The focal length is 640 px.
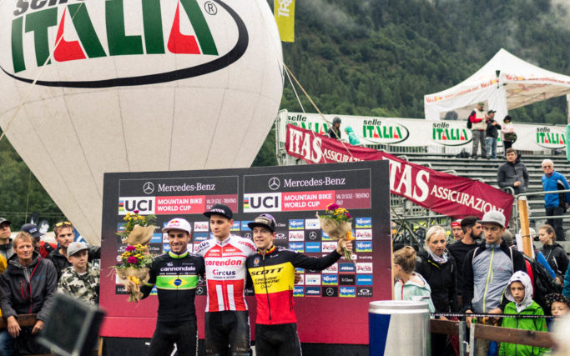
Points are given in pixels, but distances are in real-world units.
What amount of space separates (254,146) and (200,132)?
153 centimetres

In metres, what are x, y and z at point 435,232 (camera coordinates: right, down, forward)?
(1.95, 0.71, 8.33)

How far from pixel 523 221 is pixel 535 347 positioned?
341cm

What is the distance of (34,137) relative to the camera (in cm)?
1054

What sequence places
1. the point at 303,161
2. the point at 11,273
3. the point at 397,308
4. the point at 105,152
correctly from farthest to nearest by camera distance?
the point at 303,161
the point at 105,152
the point at 11,273
the point at 397,308

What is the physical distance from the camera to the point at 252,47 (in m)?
10.8

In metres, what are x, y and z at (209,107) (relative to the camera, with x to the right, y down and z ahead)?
(-1.23, -1.13, 10.41)

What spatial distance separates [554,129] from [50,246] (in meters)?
24.9

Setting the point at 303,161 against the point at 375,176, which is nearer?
the point at 375,176

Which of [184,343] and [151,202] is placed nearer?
[184,343]

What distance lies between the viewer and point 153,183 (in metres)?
7.83

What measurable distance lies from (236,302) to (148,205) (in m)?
1.94

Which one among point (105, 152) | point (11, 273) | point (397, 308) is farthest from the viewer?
point (105, 152)

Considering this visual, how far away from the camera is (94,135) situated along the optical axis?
10.2 metres

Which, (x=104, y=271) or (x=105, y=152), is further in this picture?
(x=105, y=152)

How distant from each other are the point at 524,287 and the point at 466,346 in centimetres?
86

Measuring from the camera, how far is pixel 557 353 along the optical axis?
40.8 inches

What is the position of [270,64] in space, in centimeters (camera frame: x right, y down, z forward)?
(-25, -198, 1132)

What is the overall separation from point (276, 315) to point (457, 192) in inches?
230

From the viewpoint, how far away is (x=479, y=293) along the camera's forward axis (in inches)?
291

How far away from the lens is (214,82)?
1031cm

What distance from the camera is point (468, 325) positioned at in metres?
6.41

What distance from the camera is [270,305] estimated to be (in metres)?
6.39
